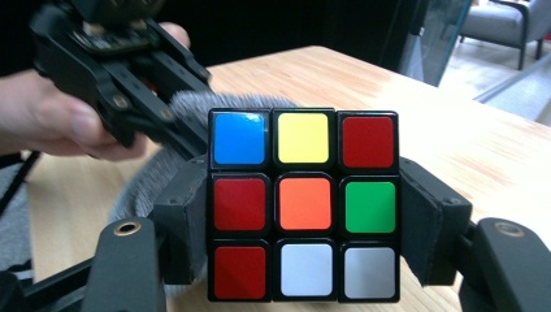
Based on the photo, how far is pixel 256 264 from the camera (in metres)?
0.084

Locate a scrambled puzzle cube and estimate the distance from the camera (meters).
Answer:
[303,206], 0.083 meters

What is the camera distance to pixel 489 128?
0.396 meters

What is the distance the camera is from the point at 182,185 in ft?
0.253

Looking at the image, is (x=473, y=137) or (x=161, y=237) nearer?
(x=161, y=237)

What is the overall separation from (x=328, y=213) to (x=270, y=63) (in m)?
0.544

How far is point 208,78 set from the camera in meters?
0.187

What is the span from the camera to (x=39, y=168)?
0.301 m

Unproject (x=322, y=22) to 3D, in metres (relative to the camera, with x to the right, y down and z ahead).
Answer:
(0.253, -0.698, 1.477)

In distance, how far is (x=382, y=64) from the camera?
140.9 cm

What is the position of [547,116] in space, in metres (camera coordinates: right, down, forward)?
(1.225, -0.177, 1.260)

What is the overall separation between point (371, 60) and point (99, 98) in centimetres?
147.2

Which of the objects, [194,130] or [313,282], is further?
[194,130]

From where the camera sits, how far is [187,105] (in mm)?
152

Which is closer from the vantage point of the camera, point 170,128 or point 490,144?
point 170,128

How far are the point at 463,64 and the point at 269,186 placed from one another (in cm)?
320.2

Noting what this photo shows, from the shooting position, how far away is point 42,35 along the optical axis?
0.460 feet

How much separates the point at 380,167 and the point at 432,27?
2.025 metres
